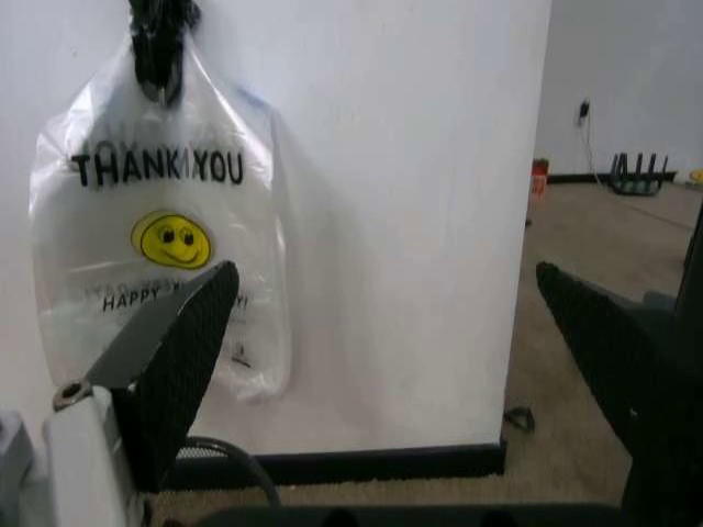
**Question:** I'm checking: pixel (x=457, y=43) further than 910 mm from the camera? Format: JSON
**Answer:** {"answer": false}

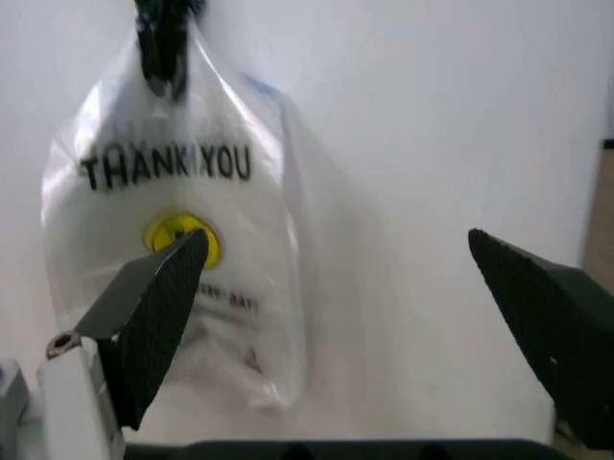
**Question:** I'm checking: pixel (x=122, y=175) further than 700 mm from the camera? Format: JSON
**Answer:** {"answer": false}

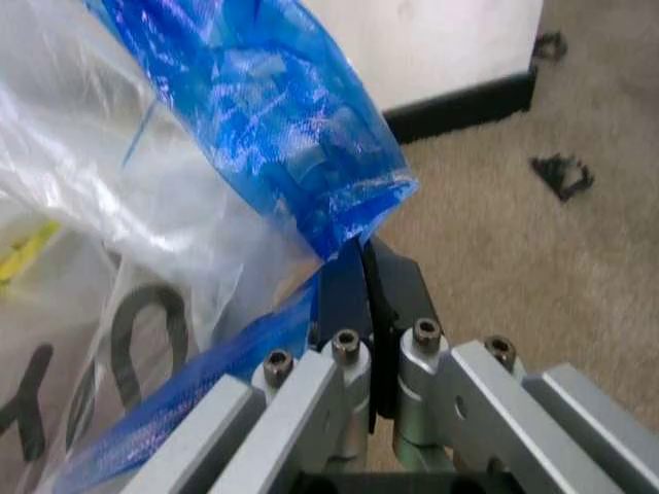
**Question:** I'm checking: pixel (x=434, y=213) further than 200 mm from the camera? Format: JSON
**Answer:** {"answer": true}

